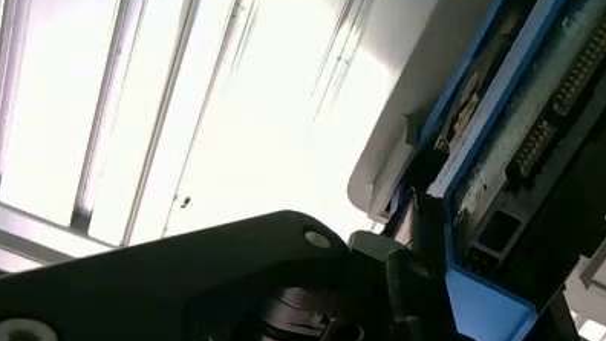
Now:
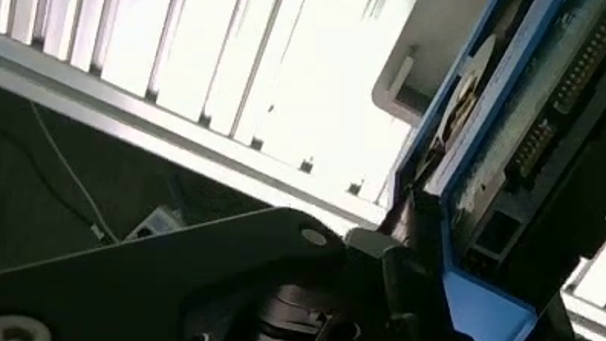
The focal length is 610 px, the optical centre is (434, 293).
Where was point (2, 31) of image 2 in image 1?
out of view
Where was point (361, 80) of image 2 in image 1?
[326, 161]
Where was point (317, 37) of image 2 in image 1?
[251, 96]
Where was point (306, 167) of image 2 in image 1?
hidden
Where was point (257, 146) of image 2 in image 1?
hidden
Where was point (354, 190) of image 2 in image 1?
hidden
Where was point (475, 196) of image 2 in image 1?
moved
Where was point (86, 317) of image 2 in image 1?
on the gripper
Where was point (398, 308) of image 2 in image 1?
on the gripper
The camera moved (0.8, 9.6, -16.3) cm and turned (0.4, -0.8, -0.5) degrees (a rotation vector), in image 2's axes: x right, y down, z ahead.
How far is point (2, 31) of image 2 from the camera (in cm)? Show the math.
Match in image 1: out of view, so can't triangulate
Depth: about 41.6 cm
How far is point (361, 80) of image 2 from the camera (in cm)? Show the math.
Match in image 1: (326, 161)
Lens distortion: small
With the camera's turn undone = (326, 161) rotated by (-0.4, 0.8, 0.5) degrees = (336, 165)
Shift in y = 165 - 80 = 85 px
Pixels from centre = 165 - 293 = -128 px
Depth = (focal length * move down - pixels from centre * move ahead) / shift = (610 * 9.6 - (-128) * (-16.3)) / 85 = (5856 - 2086.4) / 85 = 3769.6 / 85 = 44.3 cm
